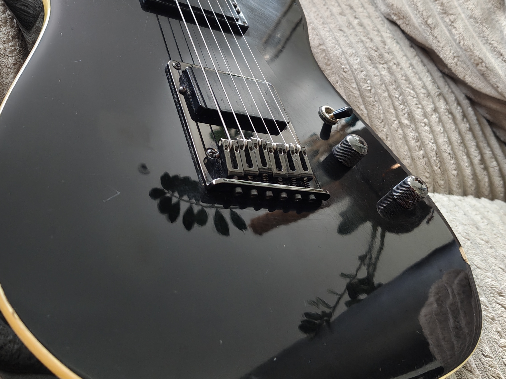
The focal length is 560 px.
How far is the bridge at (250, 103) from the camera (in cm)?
34.5
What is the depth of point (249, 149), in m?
0.337
